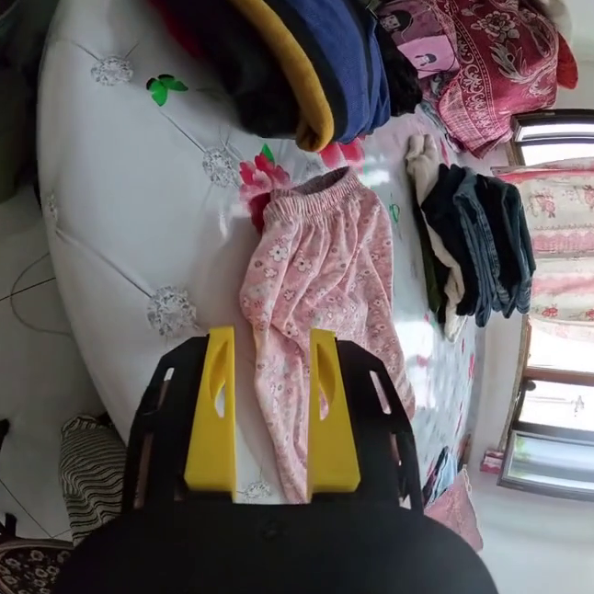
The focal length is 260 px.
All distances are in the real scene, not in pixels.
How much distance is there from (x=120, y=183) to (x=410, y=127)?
0.758 meters

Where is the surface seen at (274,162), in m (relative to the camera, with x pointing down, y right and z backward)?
(-0.133, -0.020, -0.237)

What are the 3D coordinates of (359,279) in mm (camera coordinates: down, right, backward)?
(-23, 76, -310)

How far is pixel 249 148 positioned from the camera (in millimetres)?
213

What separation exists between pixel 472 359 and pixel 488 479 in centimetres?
139.1

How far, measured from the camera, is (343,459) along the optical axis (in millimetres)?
63

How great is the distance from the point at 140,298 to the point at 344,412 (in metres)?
0.137

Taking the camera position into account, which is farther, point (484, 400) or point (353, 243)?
point (484, 400)

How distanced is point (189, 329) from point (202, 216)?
8.1 centimetres

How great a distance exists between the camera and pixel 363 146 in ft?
1.237

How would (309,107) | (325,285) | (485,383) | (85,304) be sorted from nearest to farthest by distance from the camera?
(85,304) → (309,107) → (325,285) → (485,383)

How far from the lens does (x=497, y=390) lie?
5.358 ft

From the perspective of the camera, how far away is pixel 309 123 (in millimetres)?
182

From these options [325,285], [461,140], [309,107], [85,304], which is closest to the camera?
[85,304]

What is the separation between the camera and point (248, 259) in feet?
0.674

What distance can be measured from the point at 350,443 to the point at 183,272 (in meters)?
0.147

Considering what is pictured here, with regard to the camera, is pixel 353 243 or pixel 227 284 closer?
pixel 227 284

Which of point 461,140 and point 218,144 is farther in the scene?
point 461,140

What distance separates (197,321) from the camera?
6.67 inches

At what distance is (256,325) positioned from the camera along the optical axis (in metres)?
0.188

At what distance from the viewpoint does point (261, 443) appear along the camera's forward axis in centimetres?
20.5

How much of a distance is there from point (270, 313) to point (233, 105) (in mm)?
191

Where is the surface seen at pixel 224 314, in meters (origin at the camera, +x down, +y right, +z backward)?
(0.012, -0.053, -0.186)
